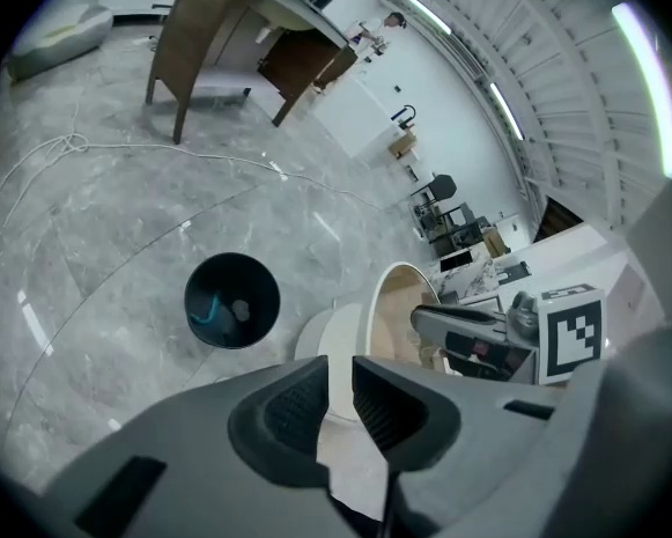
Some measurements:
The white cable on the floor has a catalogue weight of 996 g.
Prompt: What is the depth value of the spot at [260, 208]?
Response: The spot at [260, 208] appears at a camera distance of 737 mm.

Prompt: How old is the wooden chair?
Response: The photo can't show its age.

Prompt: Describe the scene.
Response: A wide-angle view from a gripper shows a large white room with a shiny grey marbled floor and bright strip lights. A dark round container sits on the floor, with brown furniture and a long white cable beyond it. A person in a cap and assorted equipment are in the background.

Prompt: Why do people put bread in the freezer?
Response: Freezing bread slows mould and staling, so it keeps for longer.

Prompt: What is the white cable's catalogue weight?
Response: The white cable's catalogue weight is 996 g.

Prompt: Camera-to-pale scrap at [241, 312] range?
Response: From where the picture was taken, the pale scrap at [241, 312] is about 520 mm away.

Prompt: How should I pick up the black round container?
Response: Grip the rim gently and keep it upright.

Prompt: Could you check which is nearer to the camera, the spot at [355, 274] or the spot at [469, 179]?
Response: Checking the spot at [355, 274] against the spot at [469, 179], the one with less depth is the spot at [355, 274].

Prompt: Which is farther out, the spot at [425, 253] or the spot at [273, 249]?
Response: Between the spot at [425, 253] and the spot at [273, 249], the greater distance from the camera belongs to the spot at [425, 253].

